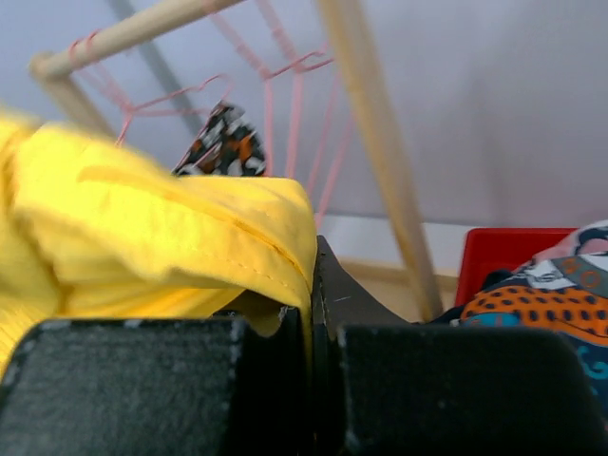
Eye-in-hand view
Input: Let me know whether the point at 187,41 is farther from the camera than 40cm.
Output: Yes
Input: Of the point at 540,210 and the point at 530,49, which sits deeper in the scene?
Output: The point at 540,210
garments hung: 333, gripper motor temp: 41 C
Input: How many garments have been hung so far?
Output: 333 garments
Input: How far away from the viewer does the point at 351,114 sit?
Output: ~70.0cm
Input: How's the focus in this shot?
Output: It's soft overall, with the background noticeably blurred.
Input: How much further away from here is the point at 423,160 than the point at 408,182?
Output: ~29.9cm
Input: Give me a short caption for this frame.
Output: Gripper by a clothes rack
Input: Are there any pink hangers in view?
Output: Yes, pink hangers are hanging from the wooden rail.
